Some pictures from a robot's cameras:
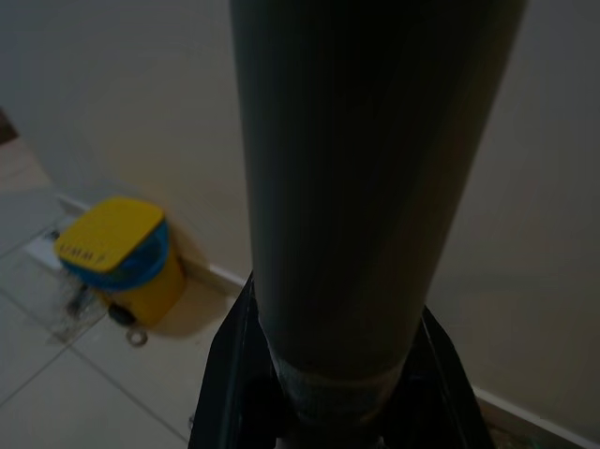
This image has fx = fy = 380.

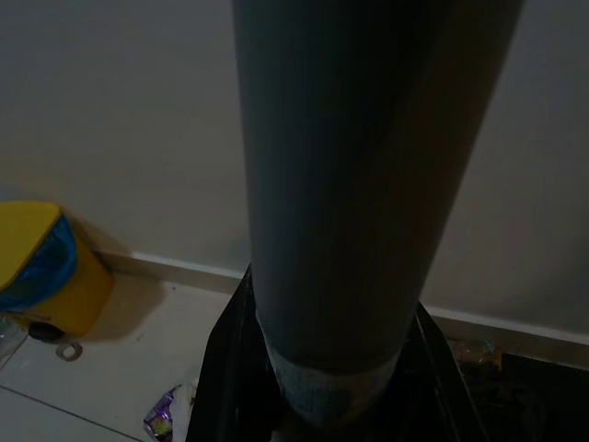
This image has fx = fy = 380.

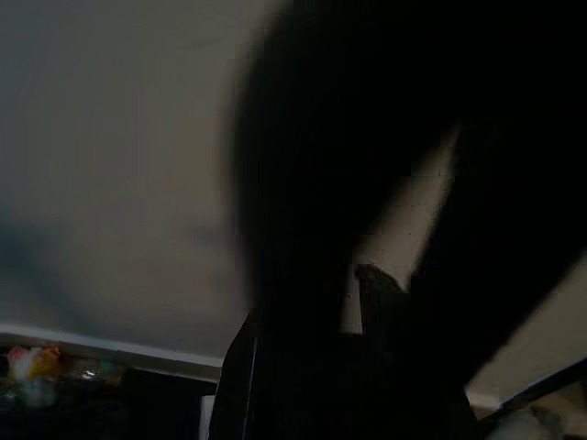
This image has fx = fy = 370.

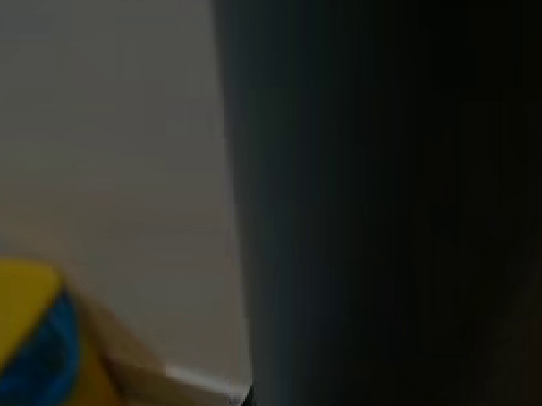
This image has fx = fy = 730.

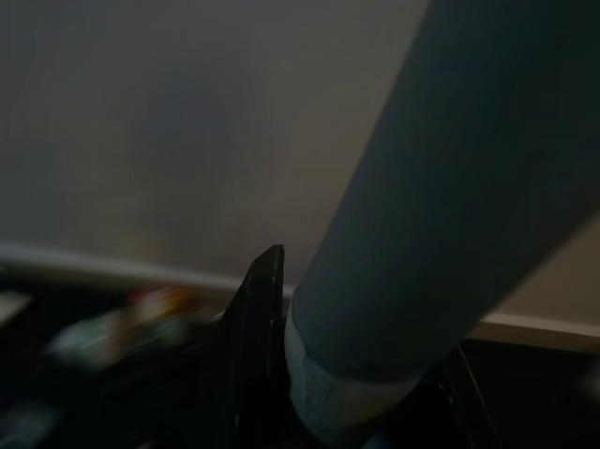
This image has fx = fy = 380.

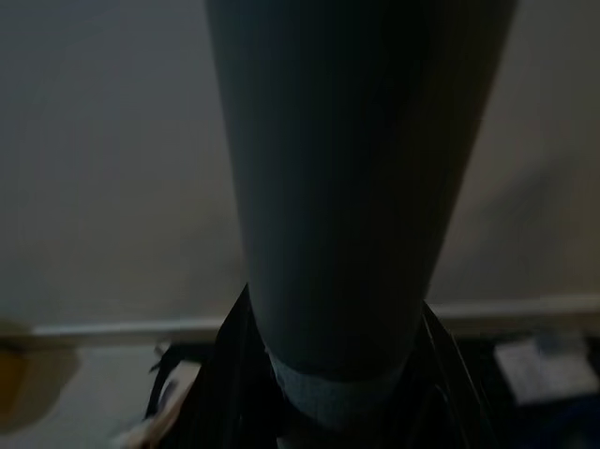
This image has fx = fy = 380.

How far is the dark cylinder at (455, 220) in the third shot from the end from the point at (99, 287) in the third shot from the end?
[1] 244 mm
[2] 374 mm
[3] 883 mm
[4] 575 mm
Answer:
3
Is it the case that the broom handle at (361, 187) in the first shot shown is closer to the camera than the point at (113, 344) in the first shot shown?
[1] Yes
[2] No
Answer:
1
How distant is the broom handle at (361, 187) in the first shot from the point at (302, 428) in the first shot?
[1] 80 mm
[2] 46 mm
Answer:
2
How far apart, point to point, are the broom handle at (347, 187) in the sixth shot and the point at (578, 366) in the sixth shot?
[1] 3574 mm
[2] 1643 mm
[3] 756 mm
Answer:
3
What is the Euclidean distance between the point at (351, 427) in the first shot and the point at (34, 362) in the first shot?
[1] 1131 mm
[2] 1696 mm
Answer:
1
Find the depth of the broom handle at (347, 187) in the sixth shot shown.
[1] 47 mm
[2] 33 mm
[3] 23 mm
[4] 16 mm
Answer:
1
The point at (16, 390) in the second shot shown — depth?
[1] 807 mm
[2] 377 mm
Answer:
1
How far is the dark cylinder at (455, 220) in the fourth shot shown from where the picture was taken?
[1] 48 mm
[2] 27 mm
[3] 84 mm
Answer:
1
